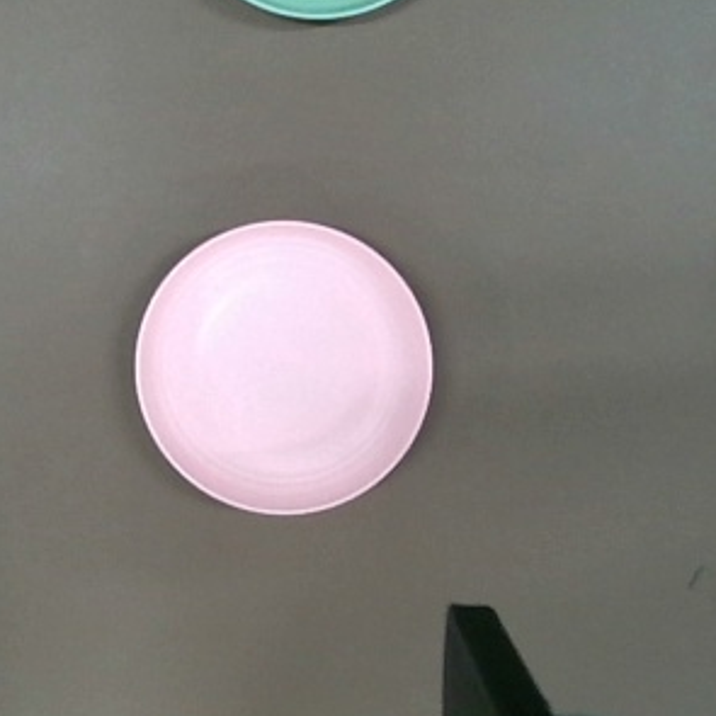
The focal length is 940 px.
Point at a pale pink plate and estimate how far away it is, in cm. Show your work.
Location: (285, 358)
Edge pixels: (137, 367), (430, 367)
Span in the image = 430 - 137 = 293 px
True span ~ 19.8 cm
Distance from the camera = focal length * true span / span in the image = 940 * 19.8 / 293 = 63.5 cm
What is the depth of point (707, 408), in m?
0.655
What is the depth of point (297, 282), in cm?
64.2
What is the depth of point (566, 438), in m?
0.659
